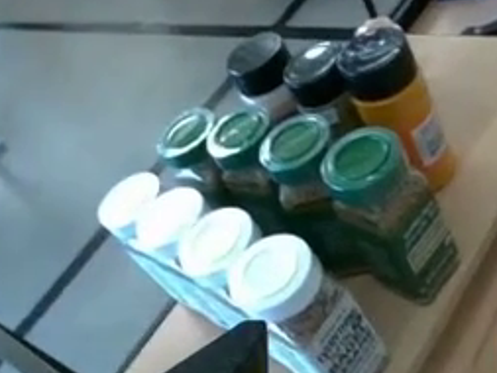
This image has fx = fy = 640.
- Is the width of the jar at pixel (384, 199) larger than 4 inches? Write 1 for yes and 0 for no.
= 0
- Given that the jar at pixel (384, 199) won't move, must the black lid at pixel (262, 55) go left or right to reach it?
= right
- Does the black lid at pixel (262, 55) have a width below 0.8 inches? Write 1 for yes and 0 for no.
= 0
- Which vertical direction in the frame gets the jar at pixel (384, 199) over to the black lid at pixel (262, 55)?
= up
